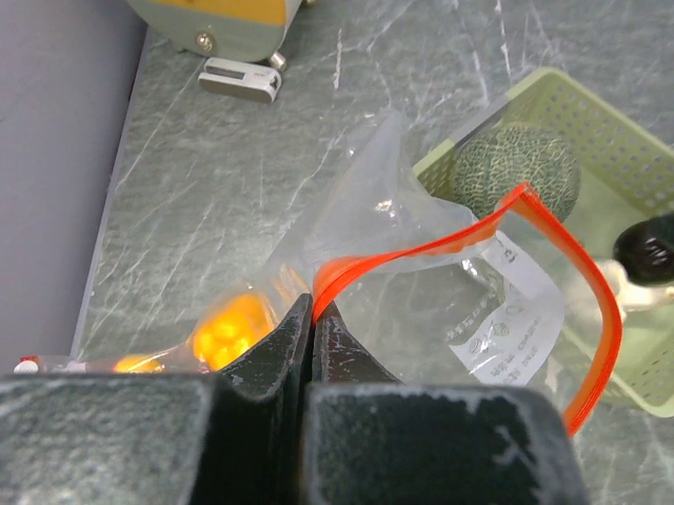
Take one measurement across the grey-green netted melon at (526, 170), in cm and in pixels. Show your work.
Real size ~ 10.9 cm
Edges: (453, 169), (579, 172)
Apparent size = sqrt((579 - 453)**2 + (172 - 169)**2) = 126 px
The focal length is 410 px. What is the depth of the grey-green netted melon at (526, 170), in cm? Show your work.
Depth = focal length * real size / apparent size = 410 * 10.9 / 126 = 35.5 cm
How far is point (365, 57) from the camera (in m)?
0.556
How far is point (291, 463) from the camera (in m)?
0.059
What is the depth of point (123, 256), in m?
0.486
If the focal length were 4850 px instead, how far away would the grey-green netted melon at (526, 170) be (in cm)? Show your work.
Depth = focal length * real size / apparent size = 4850 * 10.9 / 126 = 419.6 cm
